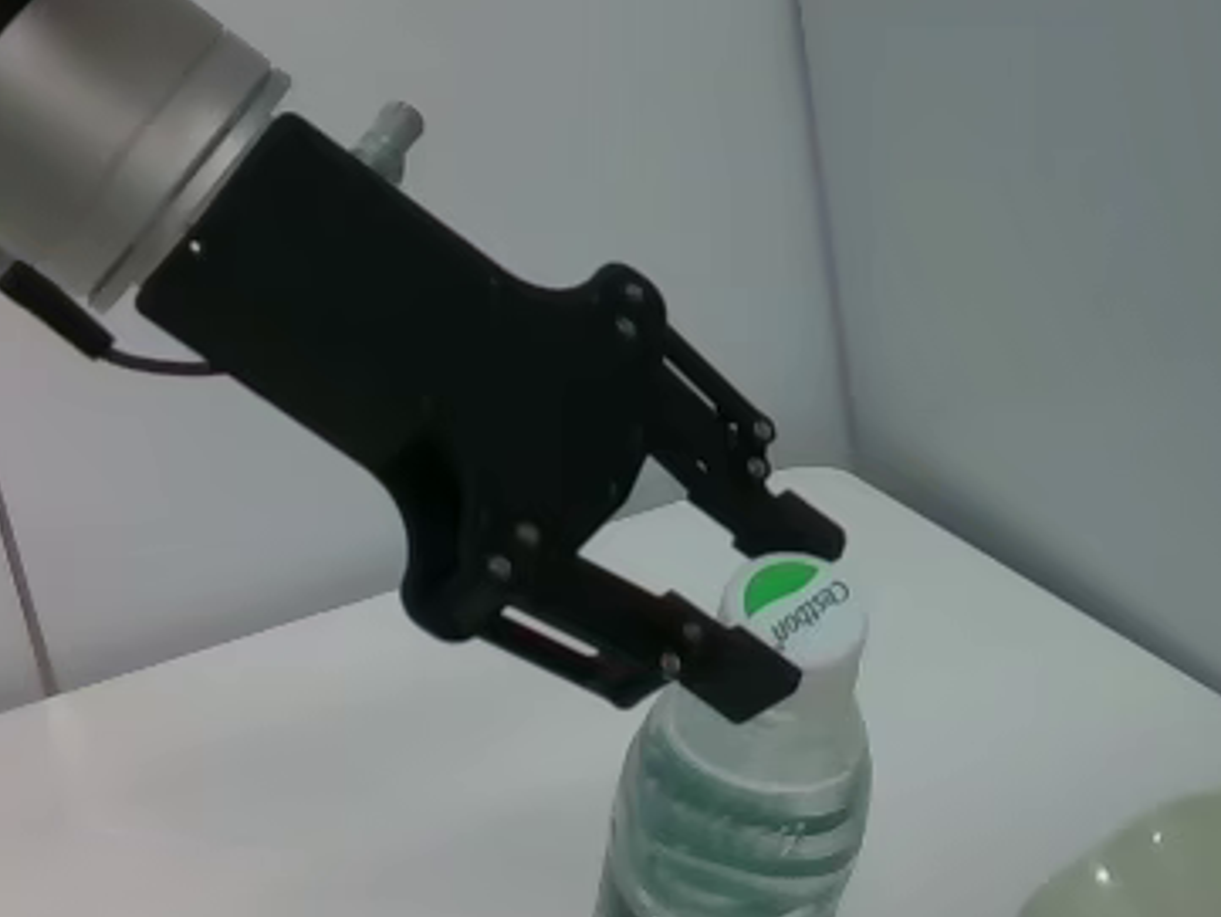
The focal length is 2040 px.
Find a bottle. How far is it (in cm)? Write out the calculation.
Pixel: (725, 867)
Edges: (615, 787), (856, 856)
Size in the image = √((856 − 615)² + (856 − 787)²) = 251 px
True size ≈ 5.9 cm
Depth = focal length × true size ÷ size in the image = 2040 × 5.9 ÷ 251 = 48.0 cm
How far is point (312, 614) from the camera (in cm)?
84.8
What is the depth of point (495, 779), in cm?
69.9
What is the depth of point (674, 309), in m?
0.90
